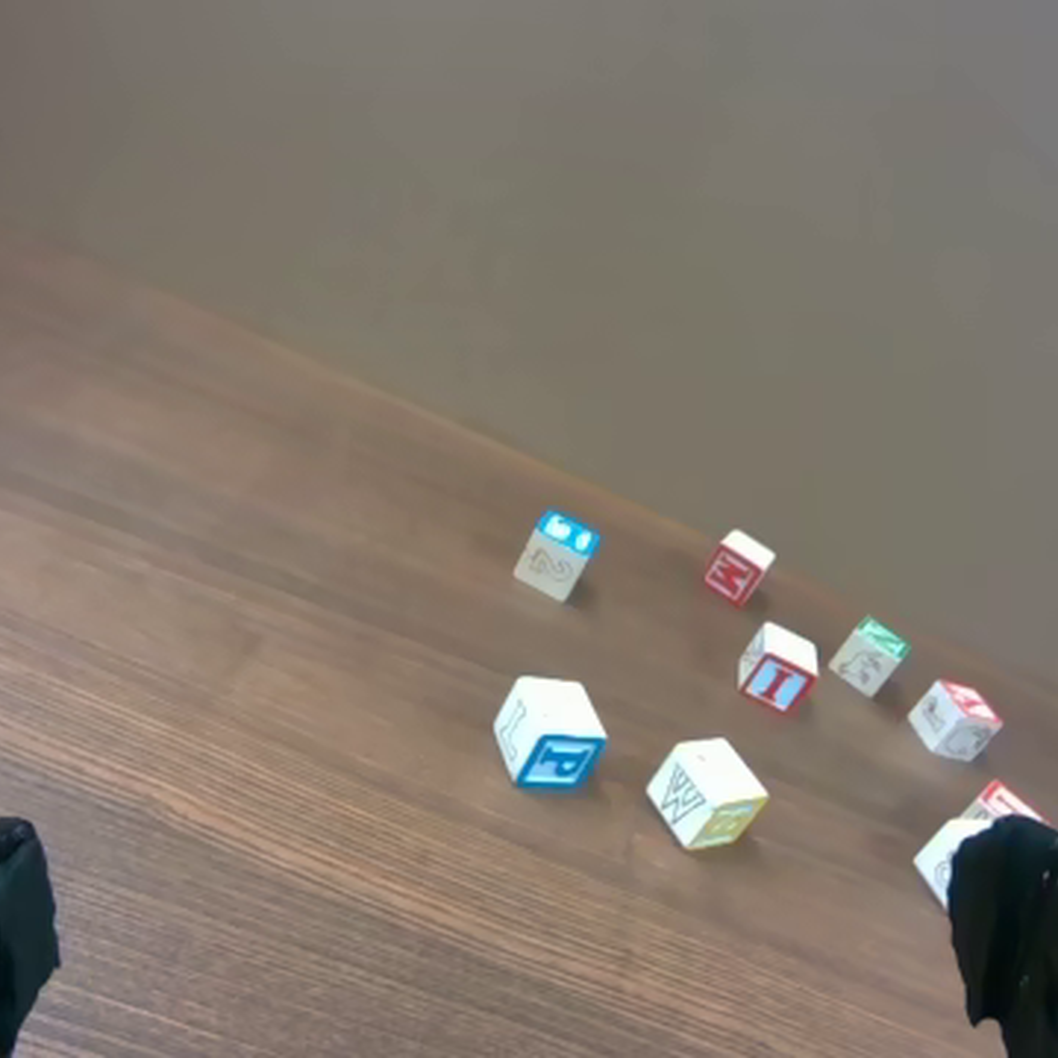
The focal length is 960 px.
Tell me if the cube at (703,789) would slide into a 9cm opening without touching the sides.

yes

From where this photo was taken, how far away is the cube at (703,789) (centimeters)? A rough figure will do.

37

